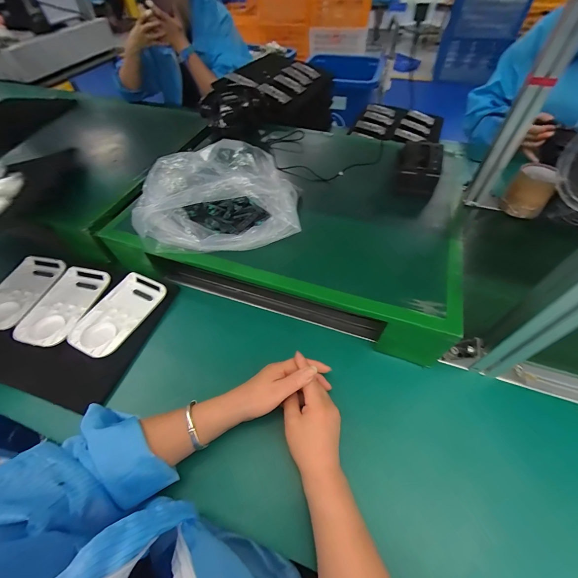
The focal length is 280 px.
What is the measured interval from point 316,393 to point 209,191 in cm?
30.8

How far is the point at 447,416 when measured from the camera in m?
0.432

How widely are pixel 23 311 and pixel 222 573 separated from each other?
534mm

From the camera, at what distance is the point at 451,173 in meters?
0.621

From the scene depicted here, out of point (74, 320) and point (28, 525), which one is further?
point (74, 320)

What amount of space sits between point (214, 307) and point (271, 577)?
1.286ft

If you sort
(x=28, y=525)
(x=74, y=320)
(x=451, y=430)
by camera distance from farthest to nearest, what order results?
(x=74, y=320)
(x=451, y=430)
(x=28, y=525)

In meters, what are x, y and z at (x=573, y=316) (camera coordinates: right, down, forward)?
(0.304, 0.030, 0.300)

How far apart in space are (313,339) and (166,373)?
0.248 m

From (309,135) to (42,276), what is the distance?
2.194 ft

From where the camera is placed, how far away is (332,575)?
0.909 feet

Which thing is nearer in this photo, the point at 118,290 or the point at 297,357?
the point at 297,357

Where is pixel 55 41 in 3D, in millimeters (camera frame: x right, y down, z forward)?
(-1250, -1324, 1504)

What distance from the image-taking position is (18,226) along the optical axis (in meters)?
0.521

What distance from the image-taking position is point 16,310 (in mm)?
513

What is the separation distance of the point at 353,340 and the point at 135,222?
39.0 cm

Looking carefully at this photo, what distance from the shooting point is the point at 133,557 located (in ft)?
0.665

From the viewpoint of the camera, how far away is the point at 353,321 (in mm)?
494

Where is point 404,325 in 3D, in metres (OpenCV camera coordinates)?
(0.158, 0.050, 0.385)

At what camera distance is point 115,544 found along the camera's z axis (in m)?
0.203

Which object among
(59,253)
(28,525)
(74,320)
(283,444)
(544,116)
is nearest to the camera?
(28,525)

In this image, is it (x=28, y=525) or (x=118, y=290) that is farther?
(x=118, y=290)

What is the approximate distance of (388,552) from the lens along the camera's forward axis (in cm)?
37.3
